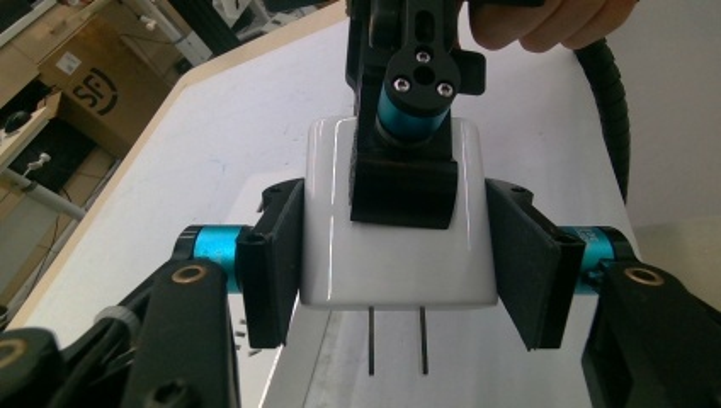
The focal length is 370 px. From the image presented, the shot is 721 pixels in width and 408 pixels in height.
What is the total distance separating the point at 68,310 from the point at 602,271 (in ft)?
1.39

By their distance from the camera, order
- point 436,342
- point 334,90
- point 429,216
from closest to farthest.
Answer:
point 429,216, point 436,342, point 334,90

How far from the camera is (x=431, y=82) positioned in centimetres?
8.3

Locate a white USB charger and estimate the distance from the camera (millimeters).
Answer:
(400, 255), 93 millimeters

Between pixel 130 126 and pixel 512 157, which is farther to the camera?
pixel 130 126

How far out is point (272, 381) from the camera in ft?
0.55

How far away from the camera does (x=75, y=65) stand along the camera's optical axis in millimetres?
2020

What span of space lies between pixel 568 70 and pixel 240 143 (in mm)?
293

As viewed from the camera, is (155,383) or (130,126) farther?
(130,126)

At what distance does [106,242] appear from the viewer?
38.5cm

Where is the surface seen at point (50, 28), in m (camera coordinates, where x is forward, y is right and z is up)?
(2.130, -1.805, 1.023)

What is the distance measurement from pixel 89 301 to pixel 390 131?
366 millimetres

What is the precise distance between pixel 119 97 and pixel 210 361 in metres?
2.67

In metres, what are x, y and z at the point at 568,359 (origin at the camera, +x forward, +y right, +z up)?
(0.146, 0.083, -0.062)

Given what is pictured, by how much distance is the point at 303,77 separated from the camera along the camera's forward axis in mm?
400

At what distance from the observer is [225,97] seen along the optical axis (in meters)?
0.47

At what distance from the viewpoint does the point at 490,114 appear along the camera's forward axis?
243mm

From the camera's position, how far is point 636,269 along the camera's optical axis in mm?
69
